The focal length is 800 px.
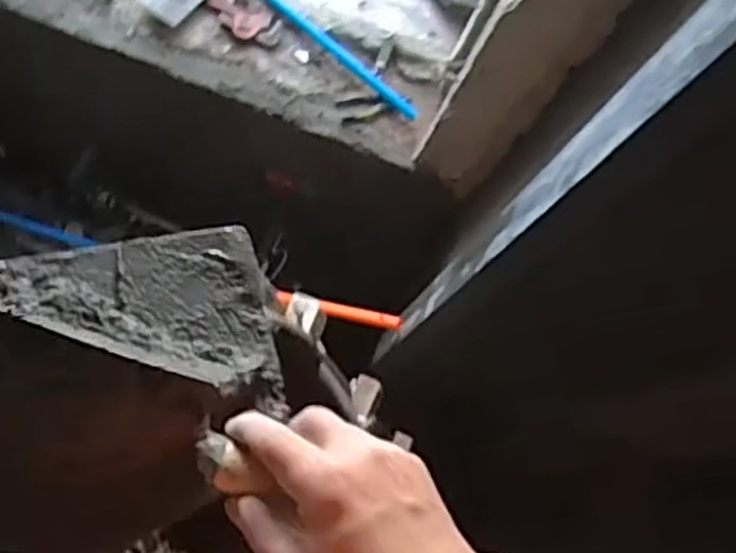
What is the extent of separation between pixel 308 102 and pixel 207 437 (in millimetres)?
1225

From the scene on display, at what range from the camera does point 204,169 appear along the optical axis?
198.9 centimetres

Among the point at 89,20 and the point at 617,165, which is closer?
the point at 617,165

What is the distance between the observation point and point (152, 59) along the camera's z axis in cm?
152.0

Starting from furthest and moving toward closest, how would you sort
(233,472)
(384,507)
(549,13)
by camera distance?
(549,13) → (233,472) → (384,507)

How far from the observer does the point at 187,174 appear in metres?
2.010

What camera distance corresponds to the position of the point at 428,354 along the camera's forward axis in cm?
151.3

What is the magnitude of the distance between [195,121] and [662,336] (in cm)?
118.9

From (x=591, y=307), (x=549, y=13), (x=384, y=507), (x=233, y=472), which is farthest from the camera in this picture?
(x=591, y=307)

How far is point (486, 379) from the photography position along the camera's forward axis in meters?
1.453

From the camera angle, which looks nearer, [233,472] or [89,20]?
[233,472]

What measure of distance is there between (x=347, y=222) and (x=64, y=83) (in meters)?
0.793

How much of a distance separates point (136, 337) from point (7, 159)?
5.910ft

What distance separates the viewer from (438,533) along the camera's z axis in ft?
1.246

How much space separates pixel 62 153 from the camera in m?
2.014

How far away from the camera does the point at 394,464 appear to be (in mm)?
393

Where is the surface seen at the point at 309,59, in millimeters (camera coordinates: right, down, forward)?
(-118, -434, 1574)

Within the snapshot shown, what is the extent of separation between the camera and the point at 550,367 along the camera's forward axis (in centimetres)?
136.9

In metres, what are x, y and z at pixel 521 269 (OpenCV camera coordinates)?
(0.238, -0.016, 1.362)

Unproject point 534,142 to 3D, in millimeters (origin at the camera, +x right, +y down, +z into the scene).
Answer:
(256, -217, 1325)

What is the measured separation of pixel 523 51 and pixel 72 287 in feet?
2.675

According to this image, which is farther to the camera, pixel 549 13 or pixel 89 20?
pixel 89 20

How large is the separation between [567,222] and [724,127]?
0.930 ft
